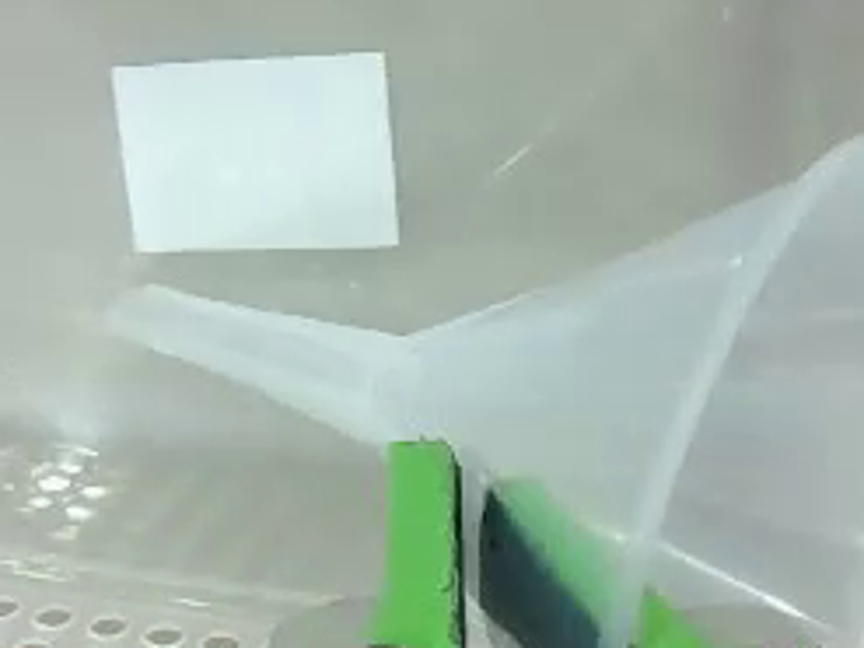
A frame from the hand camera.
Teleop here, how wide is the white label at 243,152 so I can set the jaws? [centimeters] 3.4 cm
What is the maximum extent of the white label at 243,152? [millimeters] 50 mm
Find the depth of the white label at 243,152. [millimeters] 228 mm
